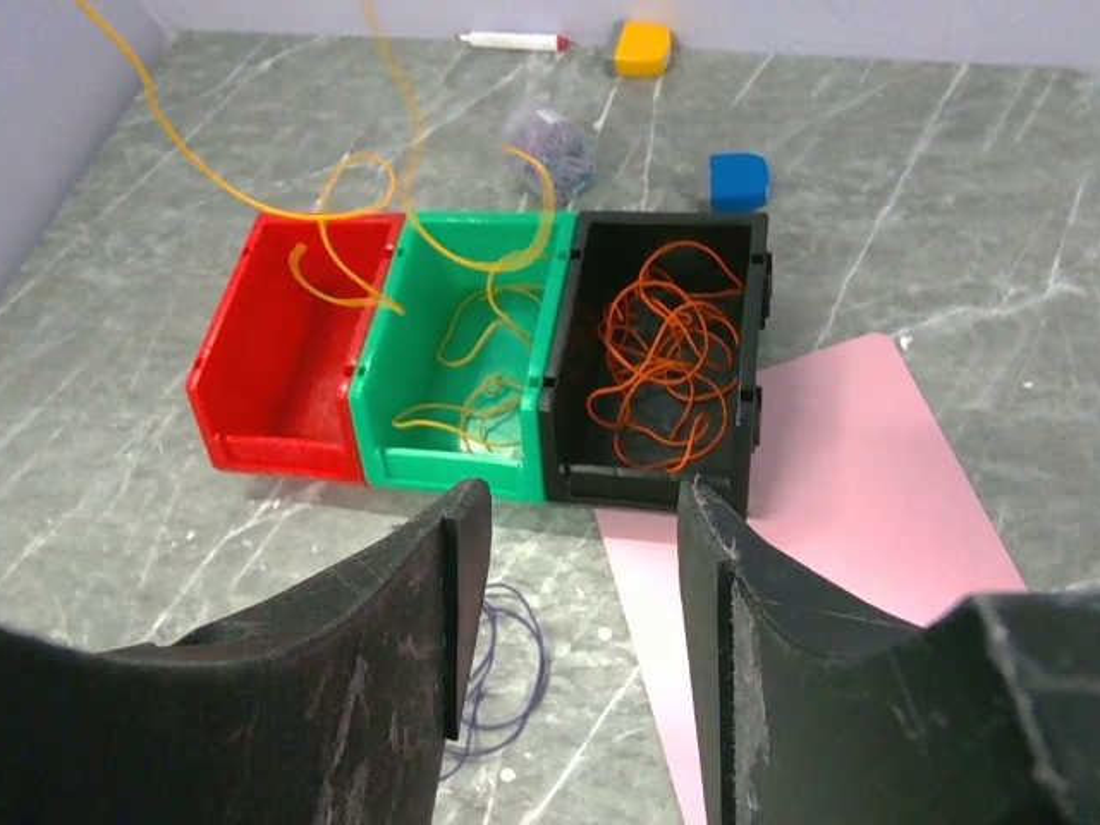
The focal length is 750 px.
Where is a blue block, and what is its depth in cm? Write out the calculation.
Pixel: (736, 167)
Edge pixels: (708, 183), (769, 183)
Size in pixels = 769 - 708 = 61 px
True size ≈ 4.3 cm
Depth = focal length · true size / size in pixels = 750 · 4.3 / 61 = 52.9 cm
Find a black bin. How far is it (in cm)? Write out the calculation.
Pixel: (590, 476)
Edge pixels: (642, 507), (665, 214)
Size in pixels = √((665 - 642)² + (507 - 214)²) = 294 px
True size ≈ 18.1 cm
Depth = focal length · true size / size in pixels = 750 · 18.1 / 294 = 46.2 cm
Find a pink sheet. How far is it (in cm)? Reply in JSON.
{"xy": [863, 499], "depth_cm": 44.7}
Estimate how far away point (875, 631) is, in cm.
7.4
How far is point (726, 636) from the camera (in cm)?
8.8
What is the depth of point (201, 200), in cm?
66.9
